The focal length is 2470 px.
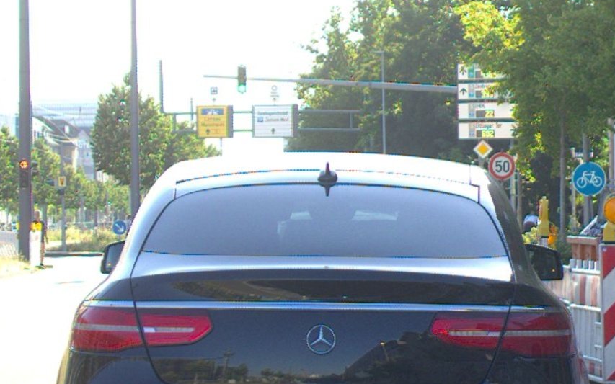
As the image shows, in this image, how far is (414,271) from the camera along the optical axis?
848 centimetres

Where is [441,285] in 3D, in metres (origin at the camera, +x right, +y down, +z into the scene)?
(0.45, 0.32, 8.37)

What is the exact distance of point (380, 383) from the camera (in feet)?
27.2

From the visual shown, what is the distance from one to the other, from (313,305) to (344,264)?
0.26 m

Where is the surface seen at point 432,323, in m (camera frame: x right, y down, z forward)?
(0.42, 0.44, 8.31)

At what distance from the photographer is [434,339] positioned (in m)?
8.29

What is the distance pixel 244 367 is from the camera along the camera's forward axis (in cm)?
830

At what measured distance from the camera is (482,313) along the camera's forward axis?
8334 millimetres

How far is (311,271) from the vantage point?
845cm

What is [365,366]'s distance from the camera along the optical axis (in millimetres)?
8210

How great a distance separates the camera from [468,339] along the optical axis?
8307 mm

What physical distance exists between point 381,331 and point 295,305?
0.99 feet

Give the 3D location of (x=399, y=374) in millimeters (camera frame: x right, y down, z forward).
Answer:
(308, 606, 8271)

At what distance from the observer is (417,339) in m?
8.25
